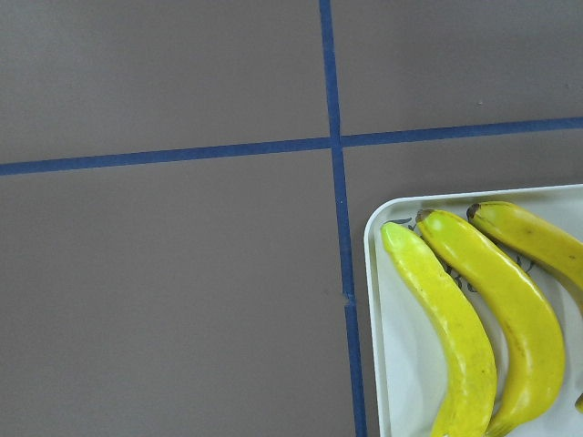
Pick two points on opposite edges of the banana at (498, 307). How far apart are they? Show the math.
True size ~ 15.5 cm
Endpoints: (472, 226), (534, 418)
Size in pixels = sqrt((534 - 472)**2 + (418 - 226)**2) = 202 px
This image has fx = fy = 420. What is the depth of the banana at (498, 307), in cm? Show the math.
Distance = focal length * true size / size in pixels = 420 * 15.5 / 202 = 32.2 cm
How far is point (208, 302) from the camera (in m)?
0.356
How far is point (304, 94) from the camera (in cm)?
36.2
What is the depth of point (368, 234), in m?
0.348
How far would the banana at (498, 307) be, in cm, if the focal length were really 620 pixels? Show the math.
Distance = focal length * true size / size in pixels = 620 * 15.5 / 202 = 47.6 cm
